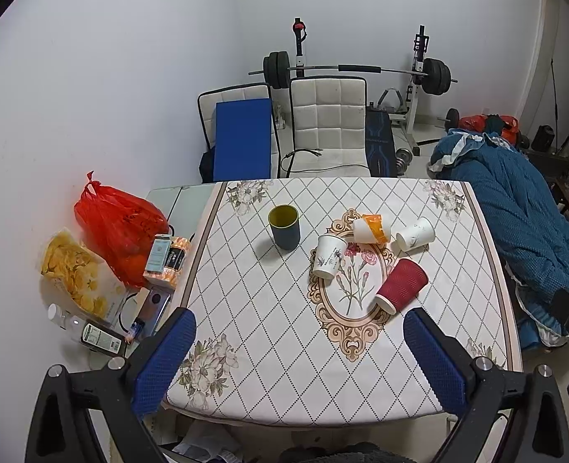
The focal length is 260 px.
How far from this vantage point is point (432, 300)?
1.640 ft

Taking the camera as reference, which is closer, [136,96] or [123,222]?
[123,222]

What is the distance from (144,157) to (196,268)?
511mm

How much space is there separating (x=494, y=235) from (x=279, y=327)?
4.105 feet

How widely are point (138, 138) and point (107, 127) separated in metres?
0.169

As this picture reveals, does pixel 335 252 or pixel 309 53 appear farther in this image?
pixel 309 53

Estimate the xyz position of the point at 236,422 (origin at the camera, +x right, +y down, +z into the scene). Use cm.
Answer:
(-11.1, 42.0, 43.5)

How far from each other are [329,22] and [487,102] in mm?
1803

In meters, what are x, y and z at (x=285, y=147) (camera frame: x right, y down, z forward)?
(0.002, -0.615, 1.792)

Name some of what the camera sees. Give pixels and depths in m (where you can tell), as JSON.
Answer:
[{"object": "red plastic bag", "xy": [114, 222], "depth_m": 0.552}, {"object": "white printed paper cup", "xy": [328, 256], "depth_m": 0.548}, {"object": "dark blue cup", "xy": [284, 227], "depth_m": 0.579}, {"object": "yellow snack packet", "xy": [73, 272]}, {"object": "table", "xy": [279, 351], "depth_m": 0.491}]

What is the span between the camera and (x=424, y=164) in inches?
70.30

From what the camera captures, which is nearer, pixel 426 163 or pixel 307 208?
pixel 307 208

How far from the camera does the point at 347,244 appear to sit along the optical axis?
2.052ft

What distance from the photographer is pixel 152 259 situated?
59.3 cm

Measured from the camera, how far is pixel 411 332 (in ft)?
0.334

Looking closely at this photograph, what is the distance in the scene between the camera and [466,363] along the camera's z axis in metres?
0.065

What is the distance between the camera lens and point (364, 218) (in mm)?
585

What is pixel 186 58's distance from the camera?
3.169ft
